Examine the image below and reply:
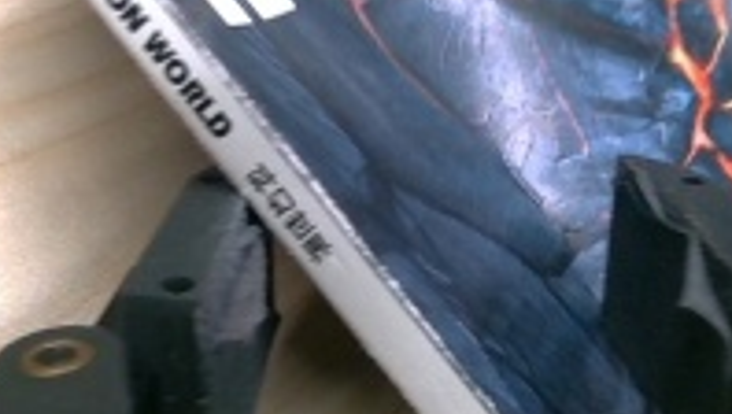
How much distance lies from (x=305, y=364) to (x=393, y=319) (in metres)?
0.05

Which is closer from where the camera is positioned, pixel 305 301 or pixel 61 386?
pixel 61 386

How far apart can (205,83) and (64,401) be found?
1.24 inches

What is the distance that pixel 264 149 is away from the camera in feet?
0.25

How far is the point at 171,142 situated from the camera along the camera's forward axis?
0.13 m

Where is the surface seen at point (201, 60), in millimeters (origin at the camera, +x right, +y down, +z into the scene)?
(-15, -14, 75)

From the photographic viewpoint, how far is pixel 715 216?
85 mm

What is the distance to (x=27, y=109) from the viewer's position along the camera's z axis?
0.403 feet

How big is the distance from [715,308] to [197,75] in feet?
0.18

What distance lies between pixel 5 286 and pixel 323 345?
4.4cm

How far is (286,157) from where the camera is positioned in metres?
0.08

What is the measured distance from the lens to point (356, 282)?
0.08m

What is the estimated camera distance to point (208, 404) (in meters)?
0.07

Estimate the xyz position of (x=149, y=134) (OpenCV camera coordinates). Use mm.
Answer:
(-35, -12, 128)

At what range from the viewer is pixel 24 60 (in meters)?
0.13

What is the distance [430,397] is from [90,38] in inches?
3.47

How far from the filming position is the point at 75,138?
124 millimetres

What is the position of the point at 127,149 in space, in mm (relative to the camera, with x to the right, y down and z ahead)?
(-37, -9, 126)

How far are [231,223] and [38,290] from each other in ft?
0.15
